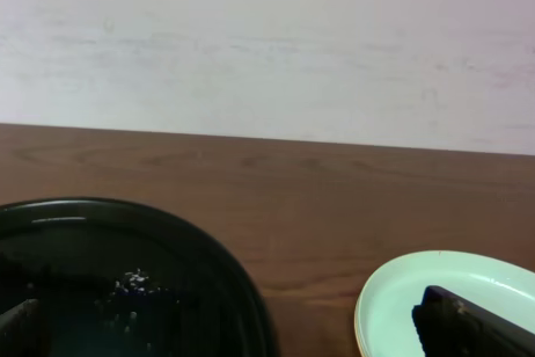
What is the projected distance from the fingertips to the pale mint plate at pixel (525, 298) along the approach direction? Answer in a sentence. Answer: Measured along the approach axis, the fingertips are short of the pale mint plate by 17.1 cm.
If the gripper were to line up with the pale mint plate, would it shift left or right? Answer in a sentence. Answer: In this image, the pale mint plate sits on the gripper's right.
